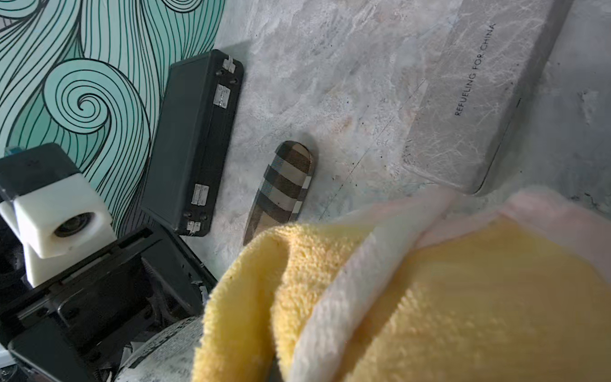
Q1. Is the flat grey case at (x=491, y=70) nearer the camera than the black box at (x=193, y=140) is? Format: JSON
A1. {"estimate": true}

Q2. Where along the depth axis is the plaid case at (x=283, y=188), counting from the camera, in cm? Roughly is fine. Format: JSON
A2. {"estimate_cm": 37}

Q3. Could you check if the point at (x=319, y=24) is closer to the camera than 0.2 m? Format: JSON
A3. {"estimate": false}

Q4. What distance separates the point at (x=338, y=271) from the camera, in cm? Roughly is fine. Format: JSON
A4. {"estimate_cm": 8}

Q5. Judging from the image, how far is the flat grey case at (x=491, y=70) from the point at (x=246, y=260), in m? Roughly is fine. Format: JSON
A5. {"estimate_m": 0.23}

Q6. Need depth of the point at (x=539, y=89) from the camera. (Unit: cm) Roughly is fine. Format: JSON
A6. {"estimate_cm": 23}

